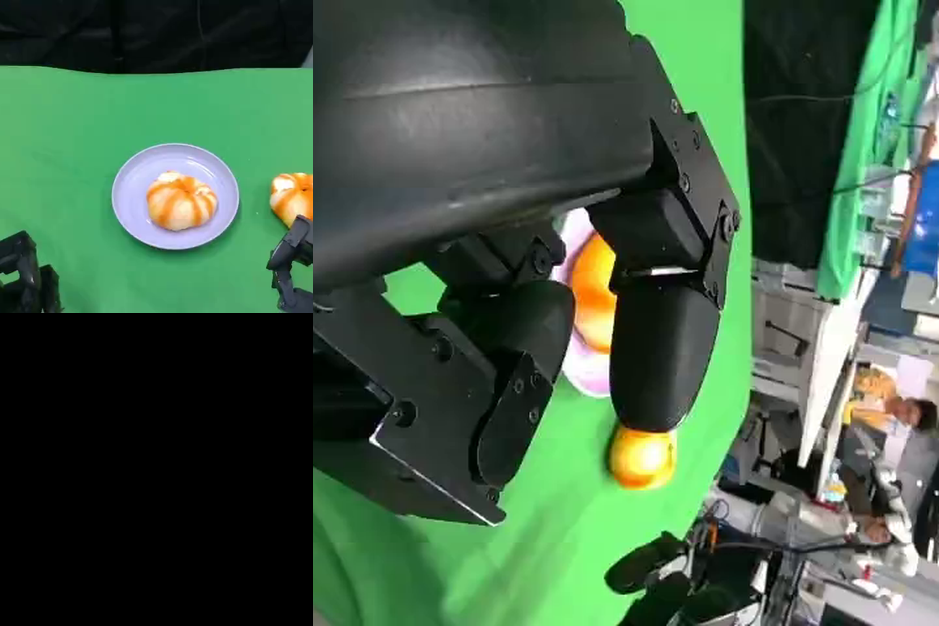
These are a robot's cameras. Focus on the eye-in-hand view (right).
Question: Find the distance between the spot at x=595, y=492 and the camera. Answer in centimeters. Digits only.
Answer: 47.5

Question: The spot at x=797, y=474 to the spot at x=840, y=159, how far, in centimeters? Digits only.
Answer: 262.9

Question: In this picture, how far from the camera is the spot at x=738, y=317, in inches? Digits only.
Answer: 29.5

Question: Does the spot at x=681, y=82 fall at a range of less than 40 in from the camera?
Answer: yes

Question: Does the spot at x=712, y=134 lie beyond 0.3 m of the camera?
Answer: yes

